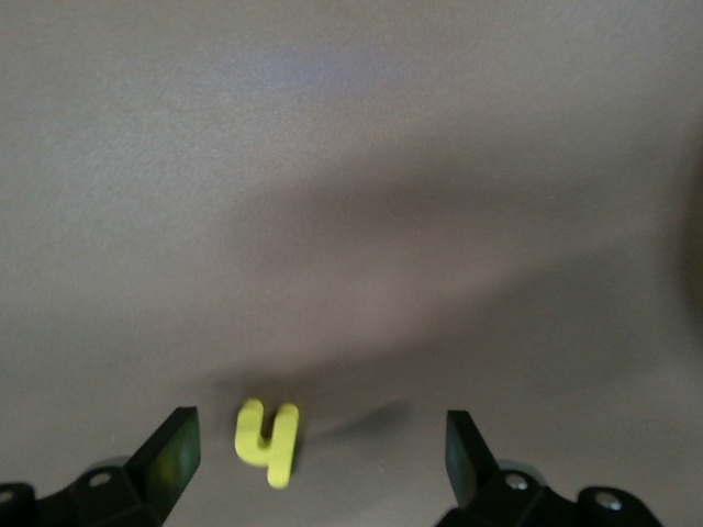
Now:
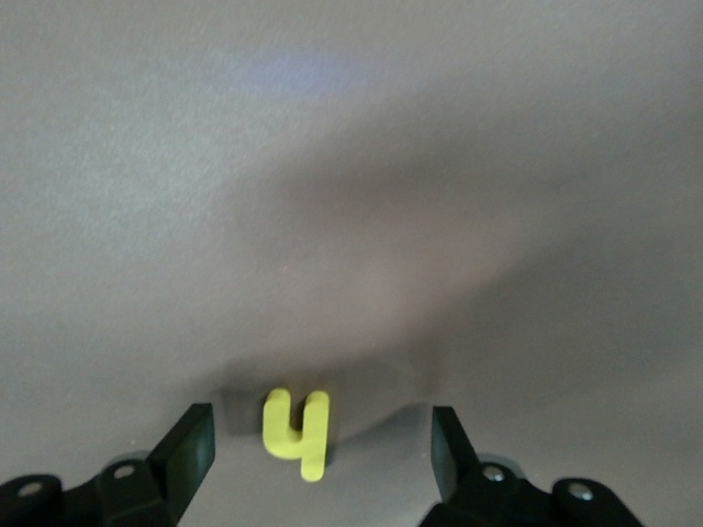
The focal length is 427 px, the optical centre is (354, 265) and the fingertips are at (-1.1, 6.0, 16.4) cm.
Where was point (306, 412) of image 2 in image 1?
[277, 422]
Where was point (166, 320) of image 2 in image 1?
[156, 328]
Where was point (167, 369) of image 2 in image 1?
[153, 374]
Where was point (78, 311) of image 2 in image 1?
[74, 314]
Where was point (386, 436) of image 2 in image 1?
[351, 445]
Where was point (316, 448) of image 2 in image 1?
[283, 456]
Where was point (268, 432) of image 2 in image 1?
[240, 439]
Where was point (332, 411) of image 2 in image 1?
[301, 421]
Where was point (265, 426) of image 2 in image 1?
[237, 434]
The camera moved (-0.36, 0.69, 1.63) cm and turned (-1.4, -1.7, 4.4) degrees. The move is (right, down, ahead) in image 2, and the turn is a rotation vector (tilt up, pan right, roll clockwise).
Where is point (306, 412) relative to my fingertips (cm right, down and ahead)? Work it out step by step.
Same point in image 1: (277, 422)
Lens distortion: small
Corrected for the turn = (277, 422) rotated by (1.4, 1.7, -4.4) degrees = (302, 414)
Disparity in x = 302 - 306 = -4 px, too small to triangulate
Estimated depth ≈ 15.1 cm
Right of the camera = (x - centre x) * depth / focal length = (306 - 354) * 15.1 / 427 = -1.7 cm
Down from the camera = (y - centre y) * depth / focal length = (412 - 265) * 15.1 / 427 = 5.2 cm
From the fingertips = (right, down, depth) - fingertips = (-1.7, 5.2, 15.1) - (-1.1, 6.0, 16.4) = (-0.6, -0.8, -1.3) cm
Between the fingers? yes
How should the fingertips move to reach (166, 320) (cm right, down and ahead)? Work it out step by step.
Same point in image 1: (156, 328)
Lens distortion: small, but the shift is too small to rely on once the turn is undone
Estimated depth ≈ 15.2 cm
Right of the camera = (x - centre x) * depth / focal length = (166 - 354) * 15.2 / 427 = -6.7 cm
Down from the camera = (y - centre y) * depth / focal length = (320 - 265) * 15.2 / 427 = 2.0 cm
From the fingertips = (right, down, depth) - fingertips = (-6.7, 2.0, 15.2) - (-1.1, 6.0, 16.4) = (-5.6, -4.0, -1.2) cm
Between the fingers? no
